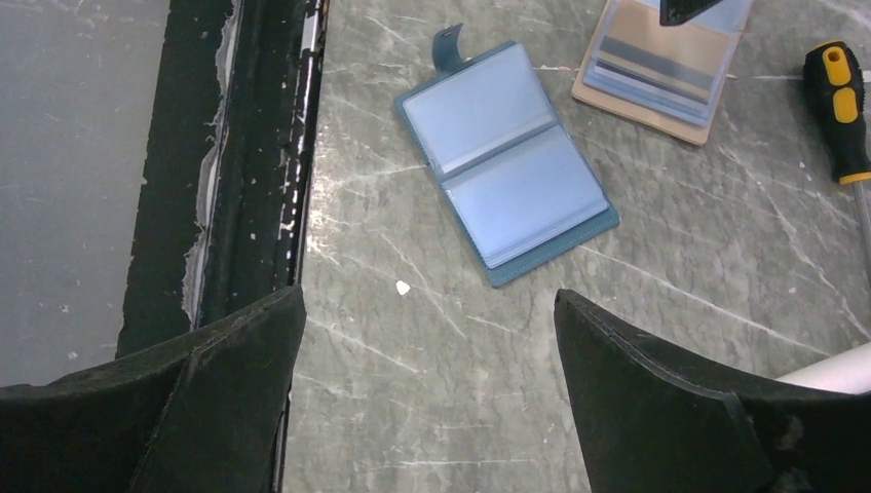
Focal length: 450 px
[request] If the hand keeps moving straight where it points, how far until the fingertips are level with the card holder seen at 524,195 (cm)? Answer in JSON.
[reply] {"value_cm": 14.6}
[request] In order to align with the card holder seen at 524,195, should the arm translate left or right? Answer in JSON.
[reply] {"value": "right"}
